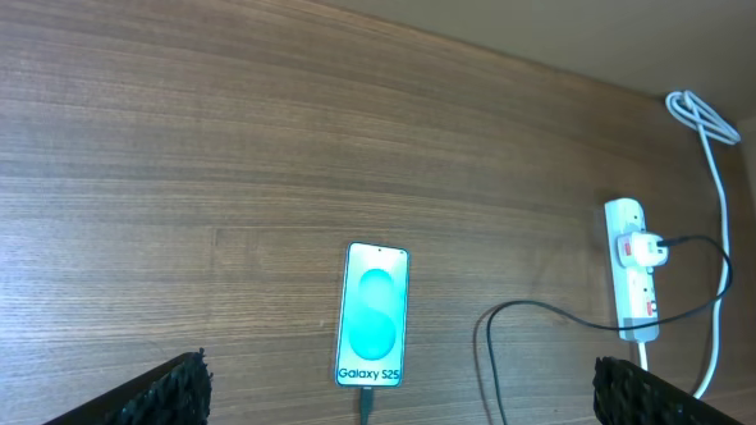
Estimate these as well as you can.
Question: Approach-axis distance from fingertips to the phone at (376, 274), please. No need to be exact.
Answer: about 310 mm

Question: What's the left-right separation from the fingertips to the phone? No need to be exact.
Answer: left by 36 mm

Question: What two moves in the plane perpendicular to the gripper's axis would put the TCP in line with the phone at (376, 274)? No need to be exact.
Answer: left by 36 mm, then down by 166 mm

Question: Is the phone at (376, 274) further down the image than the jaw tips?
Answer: no

